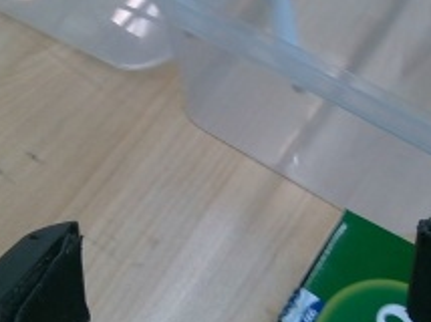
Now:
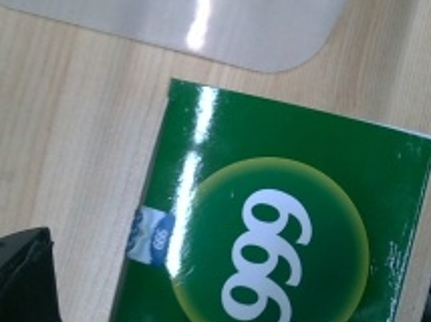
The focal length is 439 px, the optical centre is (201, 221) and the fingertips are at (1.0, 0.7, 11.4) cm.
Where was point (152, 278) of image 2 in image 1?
out of view
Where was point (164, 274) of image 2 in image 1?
out of view
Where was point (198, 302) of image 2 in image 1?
out of view
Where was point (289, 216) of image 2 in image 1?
out of view
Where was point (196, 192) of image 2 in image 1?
[344, 290]
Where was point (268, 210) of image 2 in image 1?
[397, 321]
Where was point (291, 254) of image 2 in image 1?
out of view
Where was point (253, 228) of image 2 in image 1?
out of view
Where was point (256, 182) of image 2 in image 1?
[392, 297]
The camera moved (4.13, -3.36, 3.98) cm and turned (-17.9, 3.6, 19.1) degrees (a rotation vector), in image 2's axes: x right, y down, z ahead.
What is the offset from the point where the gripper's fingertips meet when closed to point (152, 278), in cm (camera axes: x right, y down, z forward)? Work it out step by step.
In image 1: out of view, so can't triangulate
Depth ≈ 12.2 cm
Right of the camera = (x − centre x) × depth ÷ focal length = (152 − 201) × 12.2 ÷ 439 = -1.4 cm
Down from the camera = (y − centre y) × depth ÷ focal length = (278 − 221) × 12.2 ÷ 439 = 1.6 cm
From the fingertips = (right, down, depth) − fingertips = (-1.4, 1.6, 12.2) − (1.0, 0.7, 11.4) = (-2.4, 0.9, 0.8) cm
Is that point where the fingertips would close? maybe
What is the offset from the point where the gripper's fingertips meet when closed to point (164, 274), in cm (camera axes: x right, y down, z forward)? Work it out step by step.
In image 1: out of view, so can't triangulate
Depth ≈ 12.2 cm
Right of the camera = (x − centre x) × depth ÷ focal length = (164 − 201) × 12.2 ÷ 439 = -1.0 cm
Down from the camera = (y − centre y) × depth ÷ focal length = (274 − 221) × 12.2 ÷ 439 = 1.5 cm
From the fingertips = (right, down, depth) − fingertips = (-1.0, 1.5, 12.2) − (1.0, 0.7, 11.4) = (-2.0, 0.8, 0.8) cm
Is that point where the fingertips would close? maybe
